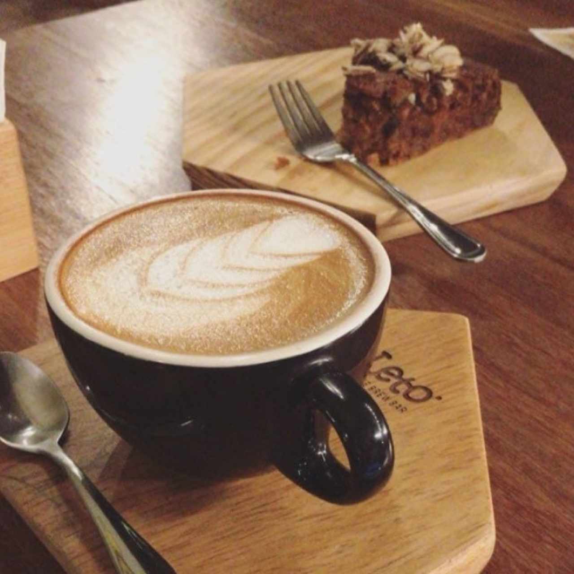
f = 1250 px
Can the hand, opened 14 centimetres, get around the black ceramic cup seen at (243, 391)? Answer: yep
Can the hand, opened 3 centimetres, get around the slice of cake seen at (413, 96)? Answer: nope
Can the hand, opened 14 centimetres, get around the cappuccino cup seen at (231, 336)? Answer: yep
How long would the light wood block seen at (432, 176) be if I held it up to a ruler? Answer in cm. Round it. Don't use digits. Answer: twenty centimetres
What's the range from the camera to the slice of cake seen at (413, 96)? Answer in cm. Round it. Don't use digits. Answer: sixty-five centimetres
What's the camera's distance to the metal fork seen at (331, 151)? Answer in cm. Round it. Don't use digits. Answer: sixty-five centimetres
